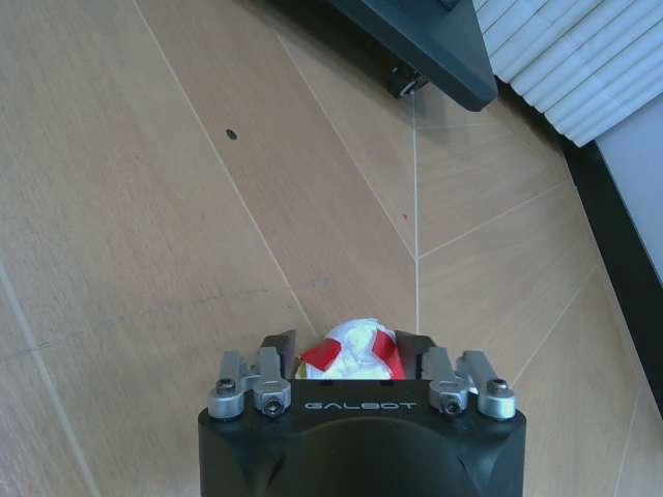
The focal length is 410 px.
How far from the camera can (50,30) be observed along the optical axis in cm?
25.1

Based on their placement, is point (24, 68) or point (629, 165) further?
point (629, 165)

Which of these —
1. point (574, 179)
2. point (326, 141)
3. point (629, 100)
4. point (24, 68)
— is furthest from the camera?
point (574, 179)

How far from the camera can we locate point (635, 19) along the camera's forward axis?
60.7 centimetres

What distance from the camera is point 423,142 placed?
481mm

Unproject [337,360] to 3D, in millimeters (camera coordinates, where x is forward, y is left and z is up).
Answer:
(211, -5, -57)

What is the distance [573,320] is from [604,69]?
1.470ft

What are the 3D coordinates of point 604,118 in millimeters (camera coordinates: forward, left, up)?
(730, -504, 243)

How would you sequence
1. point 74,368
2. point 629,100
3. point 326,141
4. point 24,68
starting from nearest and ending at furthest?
point 74,368, point 24,68, point 326,141, point 629,100

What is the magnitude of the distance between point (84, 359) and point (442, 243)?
0.324 meters

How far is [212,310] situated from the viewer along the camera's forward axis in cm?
23.0

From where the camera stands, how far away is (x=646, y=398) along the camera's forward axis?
1.730 feet

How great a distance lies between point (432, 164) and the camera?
46.9 centimetres

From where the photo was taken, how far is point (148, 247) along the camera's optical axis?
0.738 feet

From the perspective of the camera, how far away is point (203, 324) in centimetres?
22.2

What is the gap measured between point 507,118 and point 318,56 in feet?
1.421

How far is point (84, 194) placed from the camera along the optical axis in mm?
218

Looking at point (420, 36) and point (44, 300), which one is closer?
point (44, 300)

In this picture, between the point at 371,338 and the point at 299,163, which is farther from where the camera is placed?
the point at 299,163

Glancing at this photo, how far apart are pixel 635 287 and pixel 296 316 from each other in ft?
1.977

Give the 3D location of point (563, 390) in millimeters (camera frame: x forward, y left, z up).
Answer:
(415, -243, -144)

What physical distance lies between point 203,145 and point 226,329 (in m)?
0.133

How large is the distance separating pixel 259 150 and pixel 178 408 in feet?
0.640
